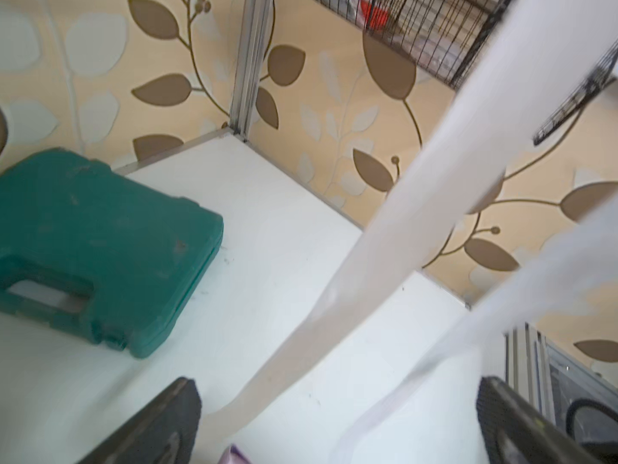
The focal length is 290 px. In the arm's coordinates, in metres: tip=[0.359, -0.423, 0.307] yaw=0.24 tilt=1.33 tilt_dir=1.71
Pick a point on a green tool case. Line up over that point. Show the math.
Green tool case: at (62, 249)
Where the gripper would land: below the image
Error right in the image ≈ -0.229 m
Error up in the image ≈ 0.178 m
Image right, in the arm's axes = (cos(yaw), sin(yaw)) = (cos(0.24), sin(0.24)) = (0.971, 0.238)
Image up, in the arm's axes = (-sin(yaw), cos(yaw)) = (-0.238, 0.971)
Move = error right * image right + error up * image up = -0.229 * (0.971, 0.238) + 0.178 * (-0.238, 0.971) = (-0.265, 0.118) m
Target = tip + move = (0.359, -0.423) + (-0.265, 0.118) = (0.094, -0.305) m
Distance to move = sqrt((-0.265)^2 + 0.118^2) = 0.290 m
Lined up before the move (within 0.02 m)? 0.290 >= 0.02, so no
